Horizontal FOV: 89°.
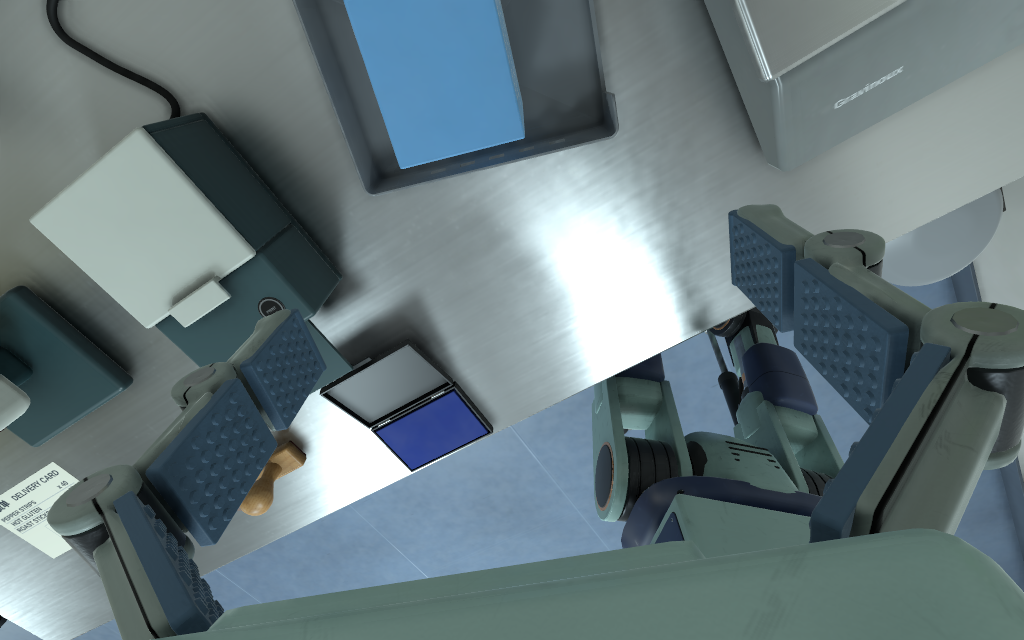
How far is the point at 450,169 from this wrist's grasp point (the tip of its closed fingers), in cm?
27.1

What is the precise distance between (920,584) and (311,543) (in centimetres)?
228.9

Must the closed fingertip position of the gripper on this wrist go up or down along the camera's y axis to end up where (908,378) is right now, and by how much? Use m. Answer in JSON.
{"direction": "down", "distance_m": 0.017}

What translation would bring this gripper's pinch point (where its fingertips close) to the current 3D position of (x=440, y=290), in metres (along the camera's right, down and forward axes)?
(-0.067, -0.020, 0.322)

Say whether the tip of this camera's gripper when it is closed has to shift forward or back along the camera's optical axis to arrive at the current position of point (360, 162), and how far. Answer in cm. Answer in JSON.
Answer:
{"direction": "forward", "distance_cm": 23.4}

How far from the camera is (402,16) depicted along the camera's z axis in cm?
24.4

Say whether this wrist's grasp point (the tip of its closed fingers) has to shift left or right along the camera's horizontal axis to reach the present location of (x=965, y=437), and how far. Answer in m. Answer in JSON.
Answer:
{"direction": "right", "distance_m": 0.066}

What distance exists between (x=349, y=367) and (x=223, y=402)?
36.0 centimetres

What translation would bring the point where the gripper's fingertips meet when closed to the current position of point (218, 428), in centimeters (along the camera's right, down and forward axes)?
(-7.1, 3.4, -4.3)

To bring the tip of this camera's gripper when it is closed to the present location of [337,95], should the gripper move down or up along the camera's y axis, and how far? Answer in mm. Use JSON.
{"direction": "up", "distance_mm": 157}

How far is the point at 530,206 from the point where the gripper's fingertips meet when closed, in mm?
297

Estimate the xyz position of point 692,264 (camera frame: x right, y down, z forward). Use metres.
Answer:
(0.164, -0.051, 0.477)

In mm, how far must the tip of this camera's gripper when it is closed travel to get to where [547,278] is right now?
318

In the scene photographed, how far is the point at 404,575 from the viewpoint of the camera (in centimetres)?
209.7

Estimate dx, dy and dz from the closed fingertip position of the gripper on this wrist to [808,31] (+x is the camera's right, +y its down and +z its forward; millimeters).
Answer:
(168, -155, 126)

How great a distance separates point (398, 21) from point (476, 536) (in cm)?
198.9

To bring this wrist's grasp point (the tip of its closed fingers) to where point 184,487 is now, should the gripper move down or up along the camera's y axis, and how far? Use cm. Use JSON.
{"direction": "down", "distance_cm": 4.4}

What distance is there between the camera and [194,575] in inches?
3.82

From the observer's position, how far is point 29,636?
232.1 centimetres

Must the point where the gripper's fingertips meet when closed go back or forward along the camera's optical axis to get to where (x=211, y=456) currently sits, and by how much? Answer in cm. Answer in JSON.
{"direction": "back", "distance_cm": 4.8}
